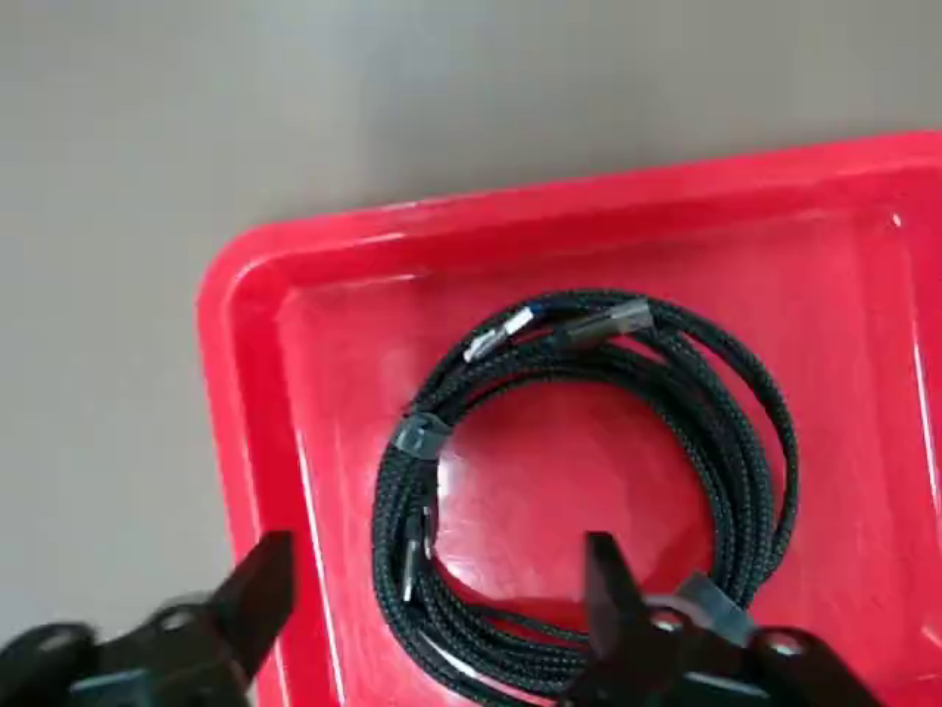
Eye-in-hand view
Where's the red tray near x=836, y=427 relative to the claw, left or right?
right
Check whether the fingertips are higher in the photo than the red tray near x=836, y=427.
no
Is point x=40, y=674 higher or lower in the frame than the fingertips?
lower
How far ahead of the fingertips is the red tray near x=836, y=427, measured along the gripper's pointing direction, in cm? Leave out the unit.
10.8
